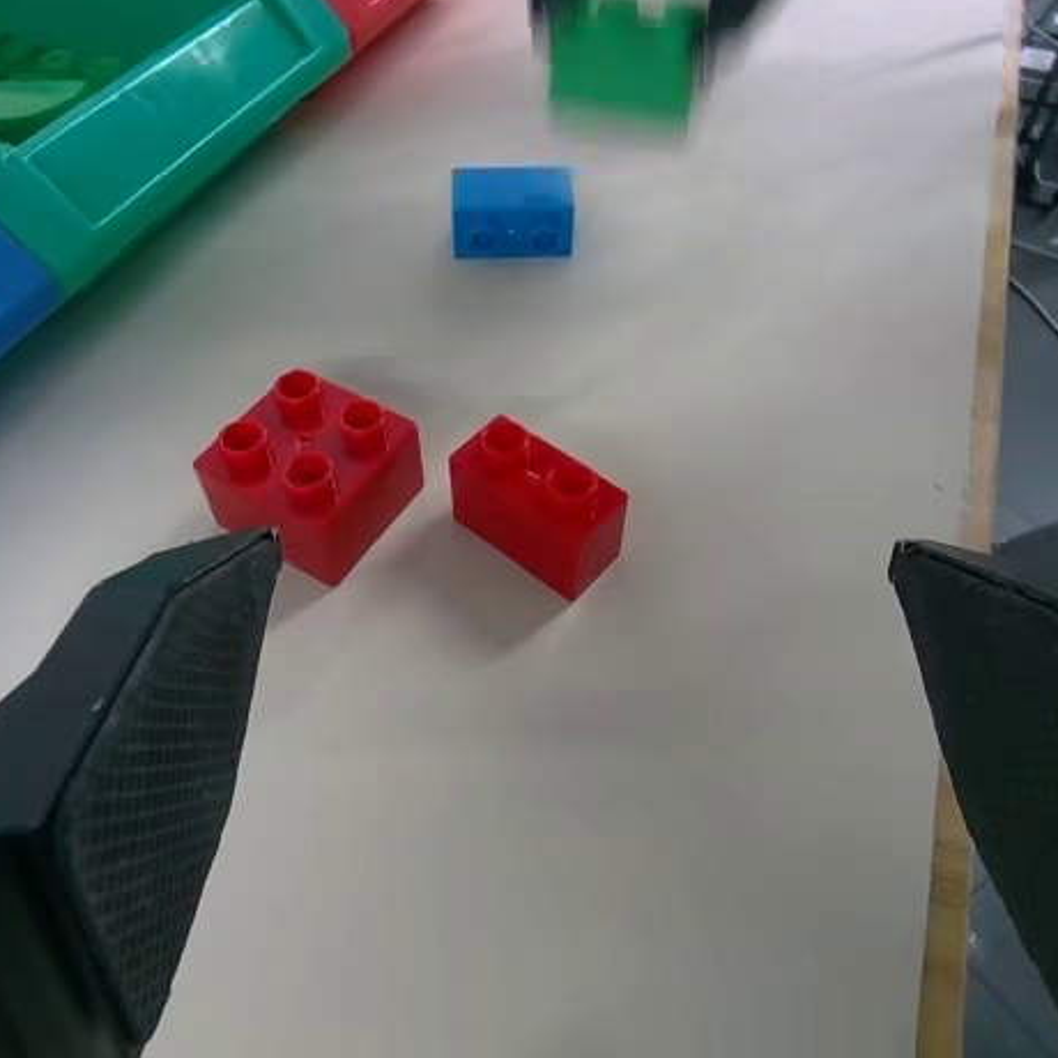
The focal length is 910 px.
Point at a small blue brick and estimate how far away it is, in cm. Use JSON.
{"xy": [511, 210], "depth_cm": 24.0}
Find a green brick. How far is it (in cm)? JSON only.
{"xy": [624, 49], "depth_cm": 21.3}
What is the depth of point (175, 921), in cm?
7.1
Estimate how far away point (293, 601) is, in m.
0.19
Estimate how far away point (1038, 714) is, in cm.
7.5
